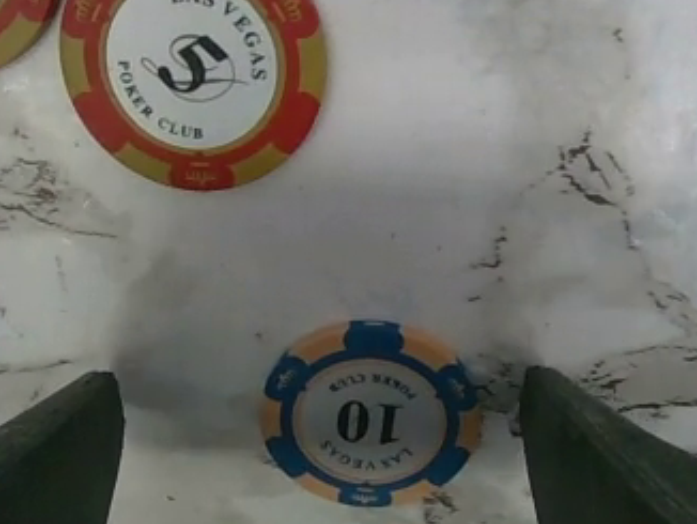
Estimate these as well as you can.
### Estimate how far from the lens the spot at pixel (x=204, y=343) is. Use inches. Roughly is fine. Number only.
6

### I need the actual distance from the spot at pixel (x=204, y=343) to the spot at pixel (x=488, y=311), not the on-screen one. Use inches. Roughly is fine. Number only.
2

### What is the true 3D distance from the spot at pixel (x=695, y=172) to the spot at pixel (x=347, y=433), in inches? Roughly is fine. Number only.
3

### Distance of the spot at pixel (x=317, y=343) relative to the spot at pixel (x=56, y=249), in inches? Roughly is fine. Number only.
2

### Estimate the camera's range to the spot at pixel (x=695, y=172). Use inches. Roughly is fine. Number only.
5

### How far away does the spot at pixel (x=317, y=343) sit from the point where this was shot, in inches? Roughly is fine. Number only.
6

